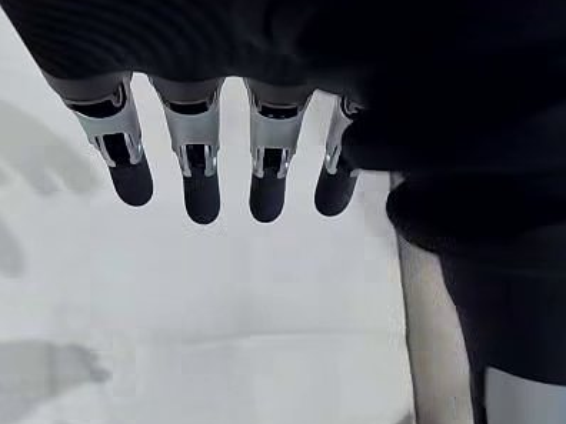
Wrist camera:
spatial distance the surface at (503, 326) to the surface at (543, 370) (cm) = 0.8
spatial distance the surface at (147, 0) to the surface at (79, 23) (cm) = 1.6
spatial distance the surface at (562, 420) to the surface at (536, 234) (cm) = 3.1
the surface at (79, 23) observed depth (cm) = 7.8
the surface at (37, 37) z distance from camera (cm) = 8.2
the surface at (147, 0) depth (from camera) (cm) = 7.1
